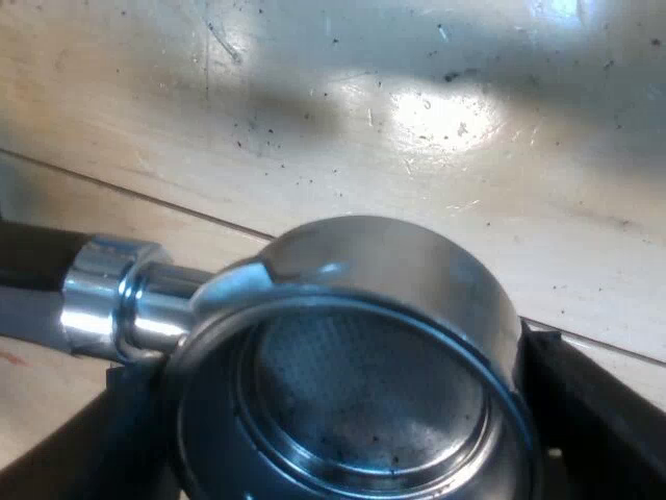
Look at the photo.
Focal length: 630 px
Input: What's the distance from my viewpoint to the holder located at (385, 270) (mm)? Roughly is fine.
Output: 96 millimetres.
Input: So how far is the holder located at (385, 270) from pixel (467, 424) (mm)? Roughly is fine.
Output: 41 millimetres.
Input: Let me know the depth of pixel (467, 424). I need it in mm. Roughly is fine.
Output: 120 millimetres.
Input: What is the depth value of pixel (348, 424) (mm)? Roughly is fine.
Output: 125 millimetres.
